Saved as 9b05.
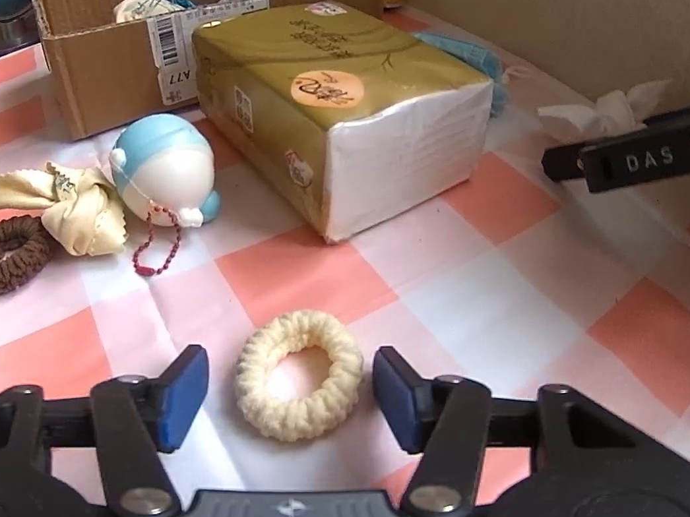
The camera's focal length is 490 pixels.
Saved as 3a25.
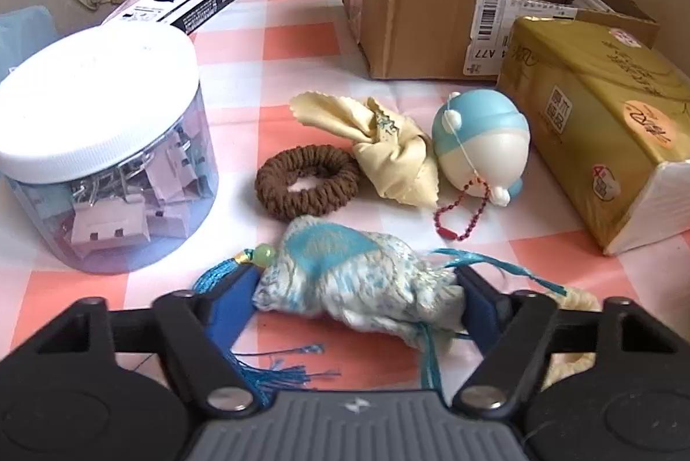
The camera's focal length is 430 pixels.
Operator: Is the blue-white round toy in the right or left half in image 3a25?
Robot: right
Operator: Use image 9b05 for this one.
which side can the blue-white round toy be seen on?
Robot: left
